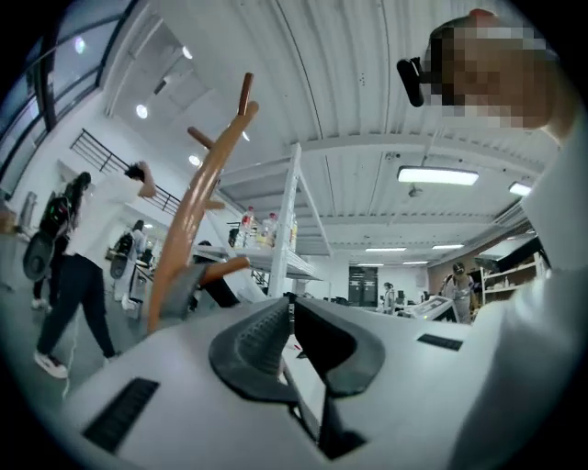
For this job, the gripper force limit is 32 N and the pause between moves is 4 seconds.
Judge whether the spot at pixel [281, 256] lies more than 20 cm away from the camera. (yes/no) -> yes
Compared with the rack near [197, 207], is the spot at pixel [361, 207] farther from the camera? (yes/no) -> yes
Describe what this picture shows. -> A wide-angle view from a gripper shows its dark jaws over a white surface, with a brown branched wooden stand, white shelving holding bottles, and several people in a large bright room.
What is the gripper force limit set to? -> The gripper force limit is set to 32 N.
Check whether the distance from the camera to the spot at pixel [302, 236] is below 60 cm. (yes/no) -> no
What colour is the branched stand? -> The branched stand is brown.
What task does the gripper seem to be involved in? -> Handling something at a wooden rack
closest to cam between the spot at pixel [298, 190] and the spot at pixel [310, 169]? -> the spot at pixel [298, 190]
